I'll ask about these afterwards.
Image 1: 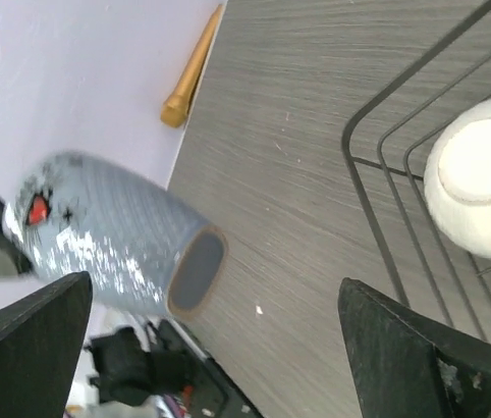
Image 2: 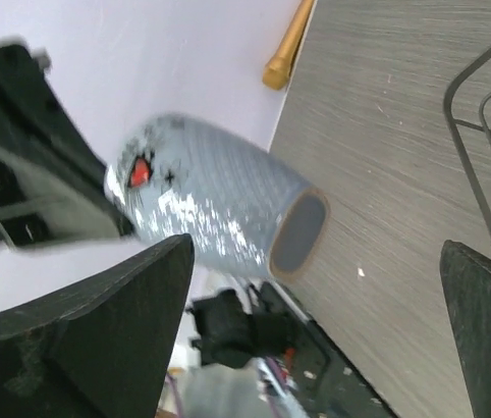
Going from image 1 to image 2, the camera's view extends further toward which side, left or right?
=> left
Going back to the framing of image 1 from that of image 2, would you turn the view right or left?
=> right
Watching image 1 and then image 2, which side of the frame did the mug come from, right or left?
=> left
